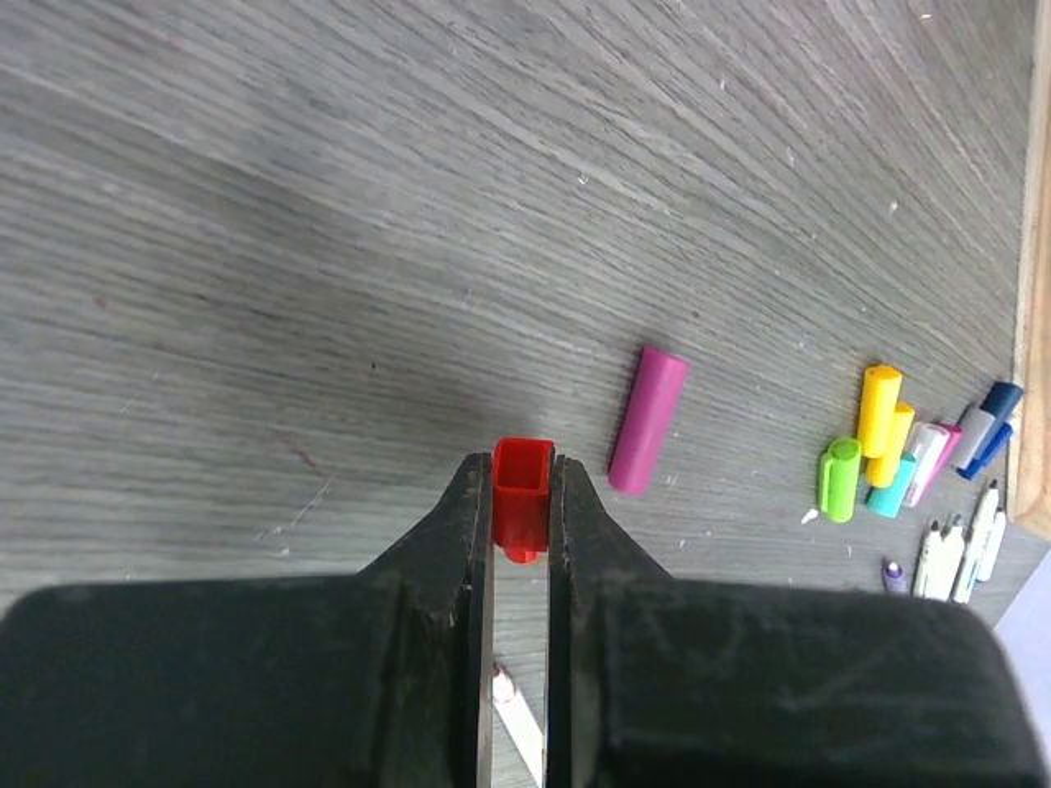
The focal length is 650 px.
### Which object lies further away from the lens, the small red pen cap near [526, 491] or the magenta cap near [647, 421]? Reply in plain English.
Comparing how far the small red pen cap near [526, 491] and the magenta cap near [647, 421] are from the camera, the farther is the magenta cap.

